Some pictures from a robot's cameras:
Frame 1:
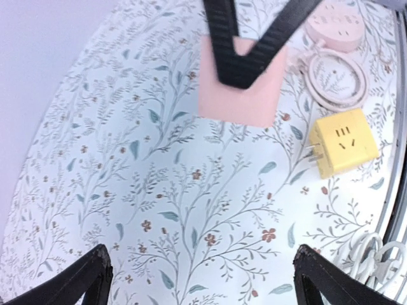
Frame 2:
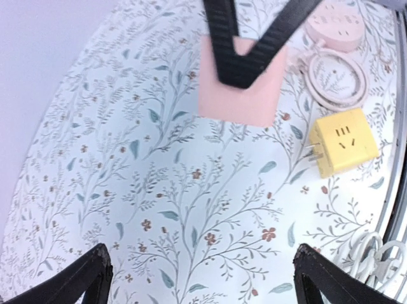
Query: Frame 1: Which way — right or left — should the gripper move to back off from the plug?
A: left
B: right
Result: A
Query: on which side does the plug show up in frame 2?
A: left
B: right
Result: B
